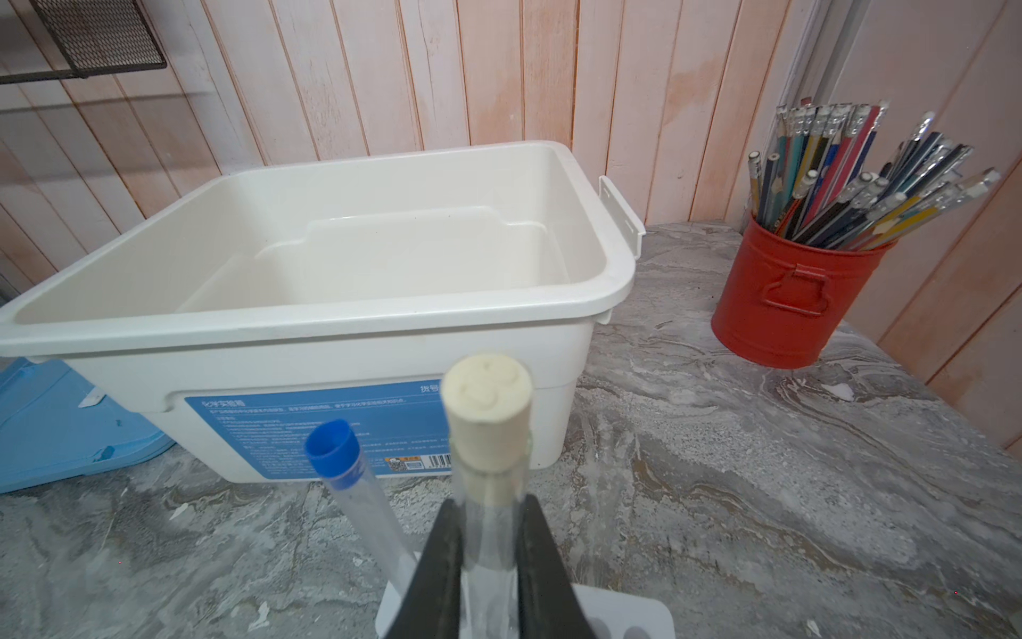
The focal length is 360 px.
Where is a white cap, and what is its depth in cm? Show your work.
Location: (487, 384)
Edge pixels: (446, 412), (529, 412)
Span in the image = 529 − 446 = 83 px
True span ≈ 1.3 cm
Distance from the camera = focal length × true span / span in the image = 360 × 1.3 / 83 = 5.6 cm
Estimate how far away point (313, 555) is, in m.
0.246
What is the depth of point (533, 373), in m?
0.192
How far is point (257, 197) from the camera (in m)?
0.348
